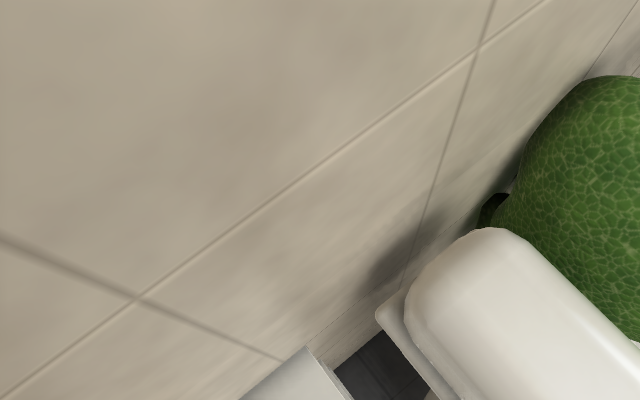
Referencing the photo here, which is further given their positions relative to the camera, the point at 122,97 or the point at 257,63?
the point at 257,63

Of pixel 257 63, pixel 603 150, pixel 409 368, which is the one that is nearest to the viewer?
pixel 257 63

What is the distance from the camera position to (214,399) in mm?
698

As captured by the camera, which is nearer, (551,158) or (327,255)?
(327,255)

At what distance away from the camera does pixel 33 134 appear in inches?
6.30

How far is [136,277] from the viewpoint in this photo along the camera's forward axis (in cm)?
27.8

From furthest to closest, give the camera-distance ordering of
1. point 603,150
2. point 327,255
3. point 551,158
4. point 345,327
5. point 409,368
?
point 409,368 > point 345,327 > point 551,158 > point 603,150 > point 327,255

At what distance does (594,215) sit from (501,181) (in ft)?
0.867

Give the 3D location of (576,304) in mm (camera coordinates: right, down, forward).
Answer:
(288, 117, 529)

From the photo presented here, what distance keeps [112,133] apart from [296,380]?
2.447ft

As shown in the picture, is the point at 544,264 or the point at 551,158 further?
the point at 551,158

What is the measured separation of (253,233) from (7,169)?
18.9cm

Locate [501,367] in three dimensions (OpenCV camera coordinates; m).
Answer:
(0.197, 0.181, 0.510)

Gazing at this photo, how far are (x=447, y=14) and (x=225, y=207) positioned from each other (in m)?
0.177

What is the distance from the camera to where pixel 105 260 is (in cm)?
24.4

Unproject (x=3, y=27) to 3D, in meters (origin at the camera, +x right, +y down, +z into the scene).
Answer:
(-0.086, -0.047, 0.129)

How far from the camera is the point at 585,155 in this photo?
2.111ft

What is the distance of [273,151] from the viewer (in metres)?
0.271

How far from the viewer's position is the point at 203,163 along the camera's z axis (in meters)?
0.236

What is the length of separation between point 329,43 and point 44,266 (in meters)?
0.169

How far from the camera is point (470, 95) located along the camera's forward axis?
41.9 centimetres

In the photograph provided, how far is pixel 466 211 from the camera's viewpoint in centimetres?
90.8

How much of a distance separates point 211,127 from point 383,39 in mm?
108
